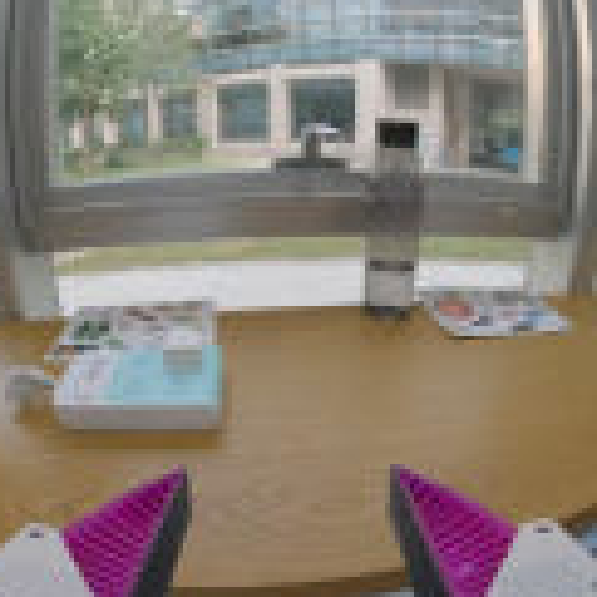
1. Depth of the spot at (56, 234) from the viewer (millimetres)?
Roughly 580 millimetres.
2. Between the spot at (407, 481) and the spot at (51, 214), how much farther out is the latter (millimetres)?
Roughly 425 millimetres.
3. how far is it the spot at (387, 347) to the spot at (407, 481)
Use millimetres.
Roughly 363 millimetres.
